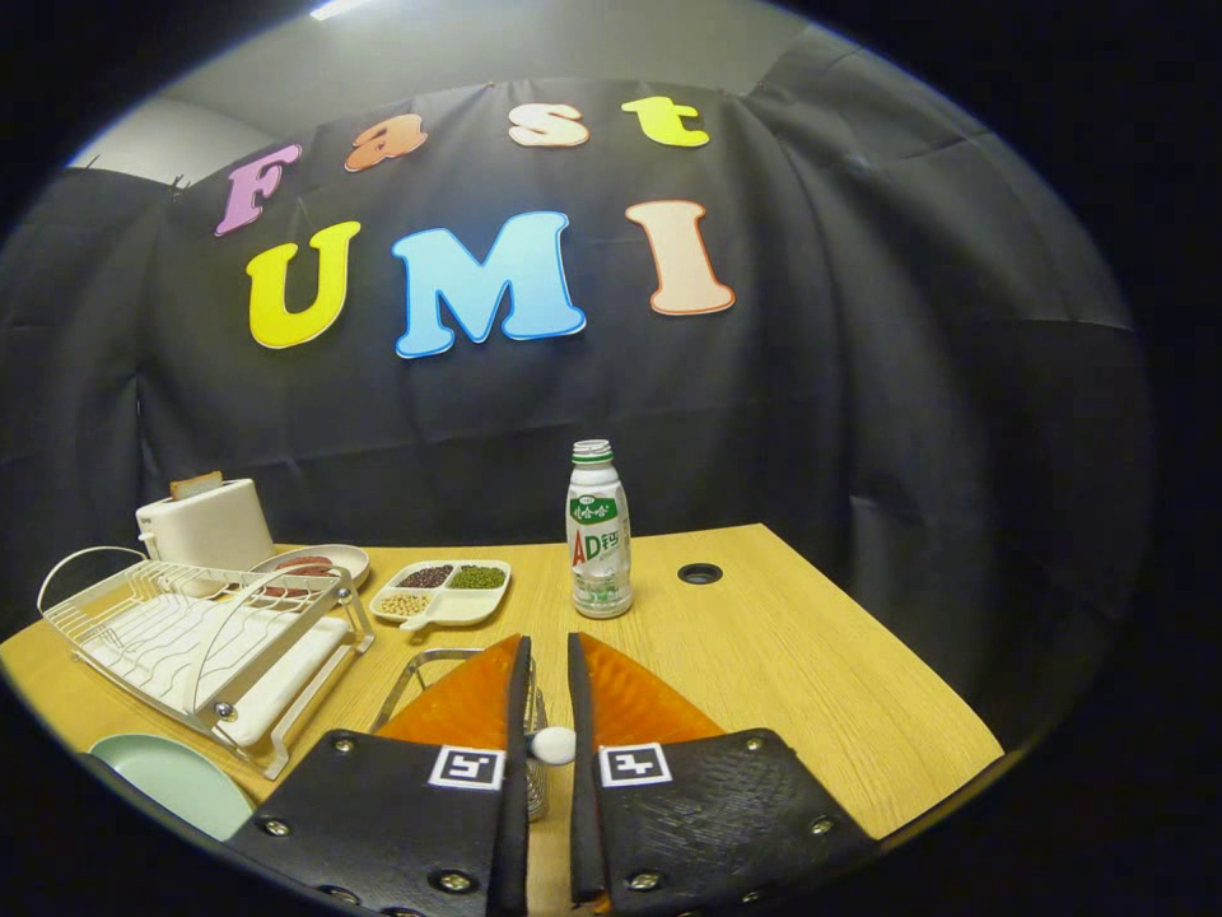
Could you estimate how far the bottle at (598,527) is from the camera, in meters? approximately 0.381 meters
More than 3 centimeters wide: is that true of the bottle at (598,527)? yep
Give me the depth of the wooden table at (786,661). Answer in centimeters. approximately 27.5 centimeters
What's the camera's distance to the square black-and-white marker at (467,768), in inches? approximately 2.4 inches
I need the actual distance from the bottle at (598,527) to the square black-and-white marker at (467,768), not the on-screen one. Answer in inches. approximately 12.8 inches
